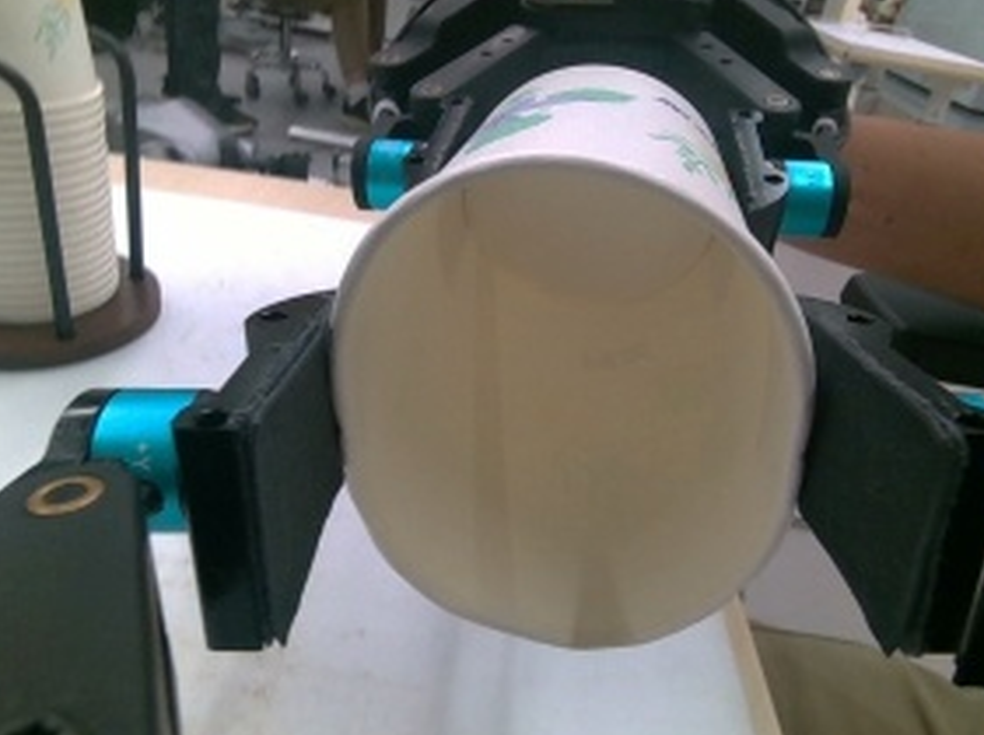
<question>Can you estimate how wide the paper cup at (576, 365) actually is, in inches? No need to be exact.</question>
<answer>I'd put it at 2 inches.</answer>
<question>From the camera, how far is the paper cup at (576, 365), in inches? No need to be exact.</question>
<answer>I'd say 5 inches.</answer>
